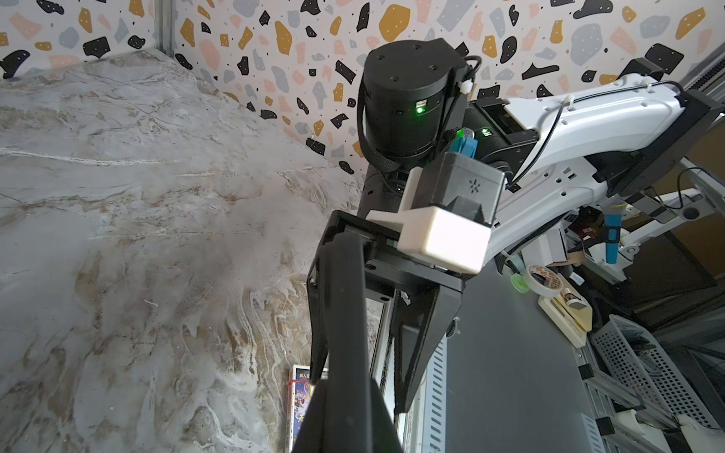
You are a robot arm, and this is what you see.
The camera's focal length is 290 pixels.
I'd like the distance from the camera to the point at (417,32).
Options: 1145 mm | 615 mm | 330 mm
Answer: 615 mm
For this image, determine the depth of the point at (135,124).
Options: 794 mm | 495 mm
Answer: 495 mm
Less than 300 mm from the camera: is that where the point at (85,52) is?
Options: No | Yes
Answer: No
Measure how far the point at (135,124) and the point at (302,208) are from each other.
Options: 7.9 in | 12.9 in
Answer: 12.9 in
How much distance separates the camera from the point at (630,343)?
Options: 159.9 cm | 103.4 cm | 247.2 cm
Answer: 103.4 cm
